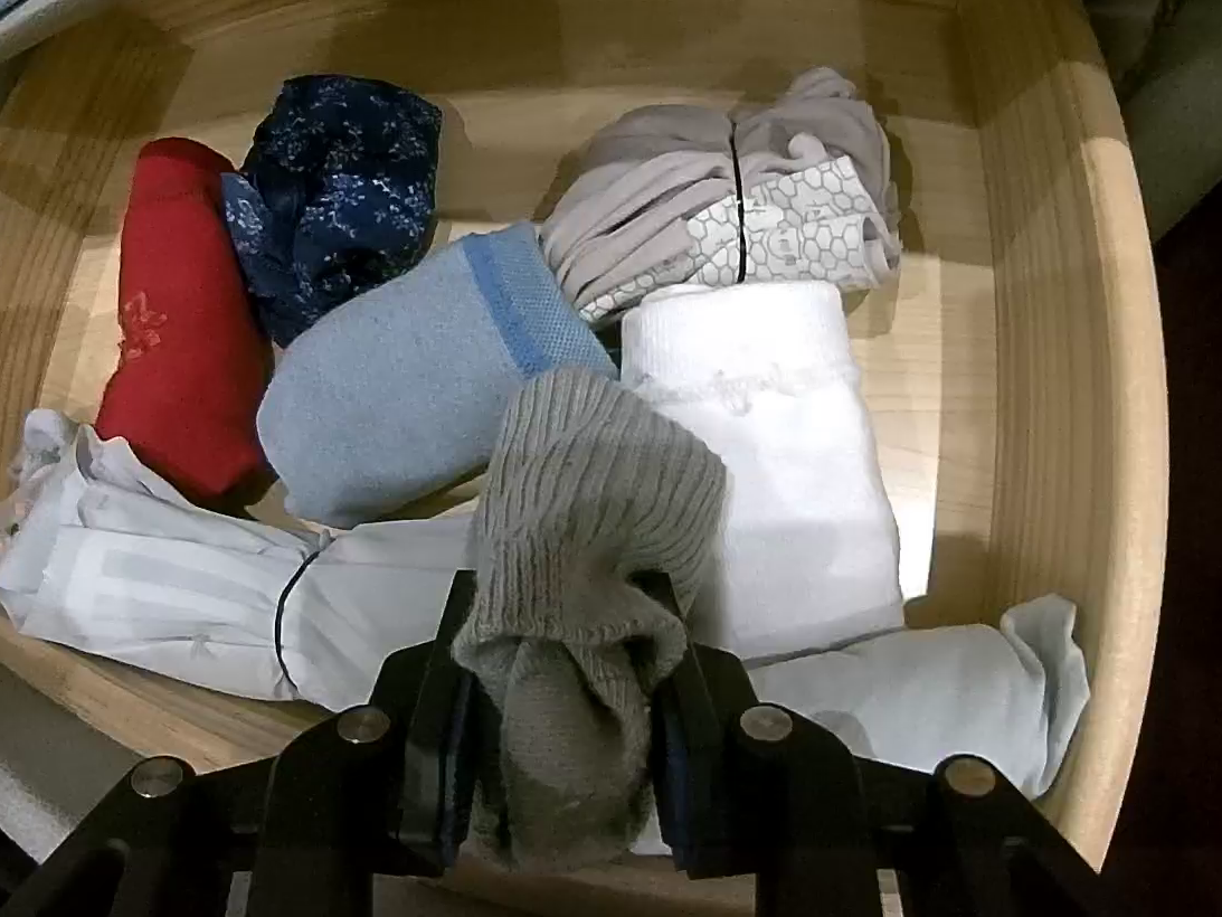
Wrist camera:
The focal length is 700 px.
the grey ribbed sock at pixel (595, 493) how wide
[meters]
0.031 meters.
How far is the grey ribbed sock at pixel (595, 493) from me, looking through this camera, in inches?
4.5 inches.
